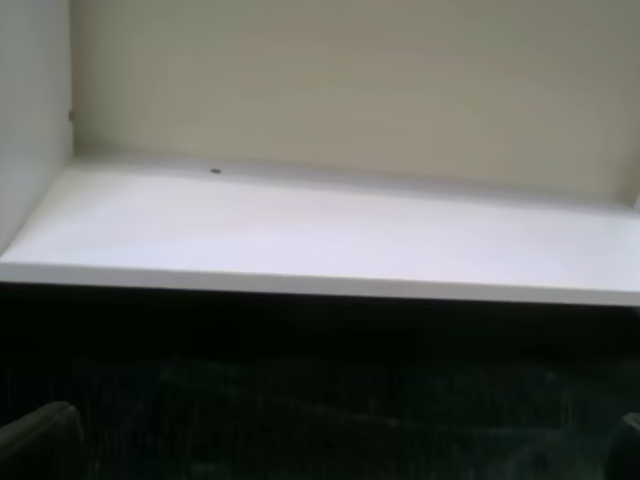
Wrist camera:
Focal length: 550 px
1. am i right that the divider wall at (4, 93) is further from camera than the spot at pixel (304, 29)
No.
